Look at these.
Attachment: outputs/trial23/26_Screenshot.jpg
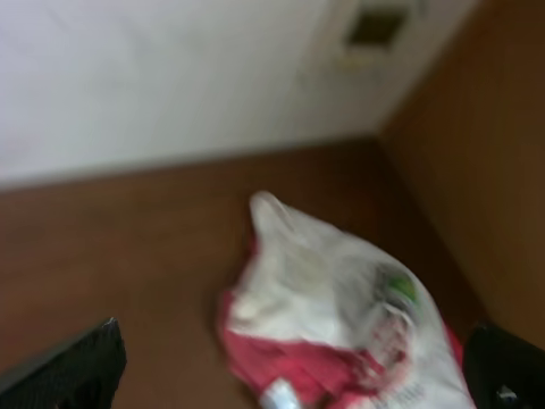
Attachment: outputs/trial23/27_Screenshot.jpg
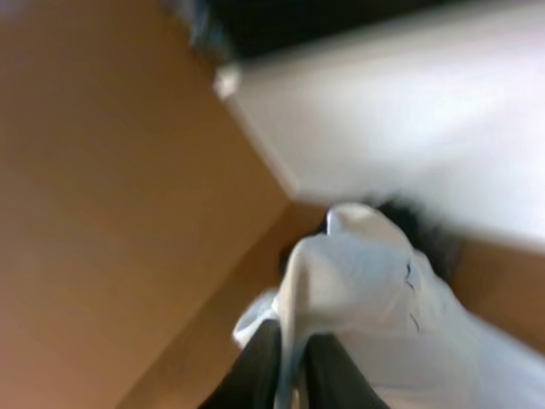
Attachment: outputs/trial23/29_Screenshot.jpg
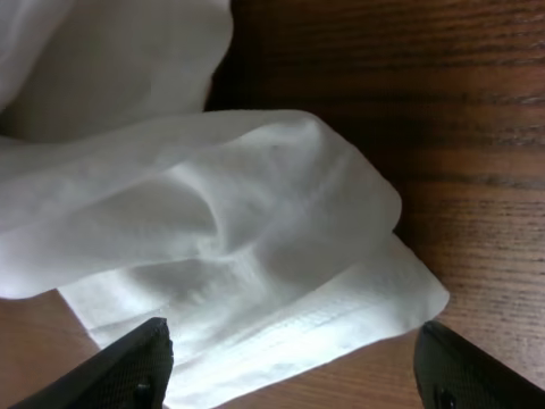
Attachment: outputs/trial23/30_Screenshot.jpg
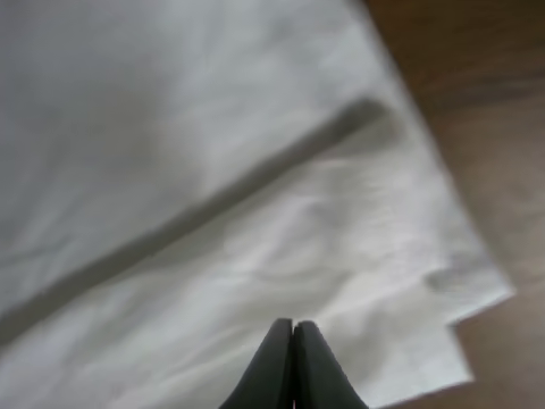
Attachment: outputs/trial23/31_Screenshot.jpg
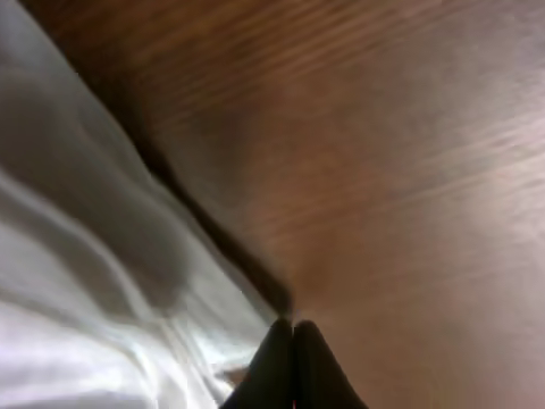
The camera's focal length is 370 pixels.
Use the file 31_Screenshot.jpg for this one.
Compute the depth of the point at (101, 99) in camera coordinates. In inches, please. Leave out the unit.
2.9
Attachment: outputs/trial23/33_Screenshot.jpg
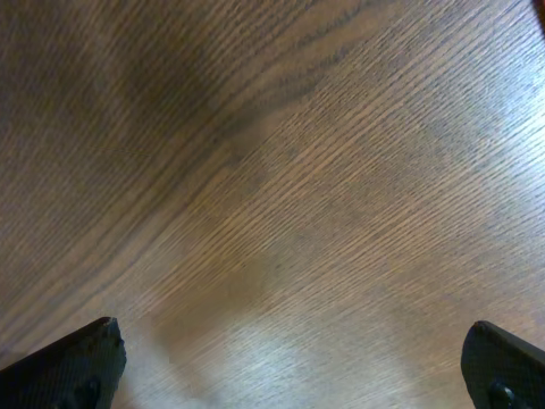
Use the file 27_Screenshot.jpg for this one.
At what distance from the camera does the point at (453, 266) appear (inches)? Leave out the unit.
25.8
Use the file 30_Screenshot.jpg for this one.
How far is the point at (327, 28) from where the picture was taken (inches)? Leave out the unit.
5.0
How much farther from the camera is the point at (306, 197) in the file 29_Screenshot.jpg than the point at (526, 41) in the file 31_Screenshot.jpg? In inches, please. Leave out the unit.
1.2
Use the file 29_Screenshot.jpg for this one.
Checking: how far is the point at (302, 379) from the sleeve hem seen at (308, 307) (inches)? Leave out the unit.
1.7
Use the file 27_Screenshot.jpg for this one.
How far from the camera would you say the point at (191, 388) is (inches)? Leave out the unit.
31.6
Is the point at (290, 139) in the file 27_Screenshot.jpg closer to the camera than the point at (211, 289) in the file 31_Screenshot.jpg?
no
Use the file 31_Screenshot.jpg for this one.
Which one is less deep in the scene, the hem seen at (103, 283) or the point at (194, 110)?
point at (194, 110)
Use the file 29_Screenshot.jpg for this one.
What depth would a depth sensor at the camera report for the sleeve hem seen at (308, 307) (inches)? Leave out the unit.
4.0
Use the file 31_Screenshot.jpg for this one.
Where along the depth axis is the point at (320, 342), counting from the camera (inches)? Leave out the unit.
3.1
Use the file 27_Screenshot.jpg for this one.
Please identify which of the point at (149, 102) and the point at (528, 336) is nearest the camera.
point at (528, 336)
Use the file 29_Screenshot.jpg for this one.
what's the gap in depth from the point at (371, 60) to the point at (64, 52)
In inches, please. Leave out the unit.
1.0
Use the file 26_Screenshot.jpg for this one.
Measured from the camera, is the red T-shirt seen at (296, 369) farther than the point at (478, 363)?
yes
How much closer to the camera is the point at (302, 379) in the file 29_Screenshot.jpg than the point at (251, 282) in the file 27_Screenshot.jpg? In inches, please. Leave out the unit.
32.1
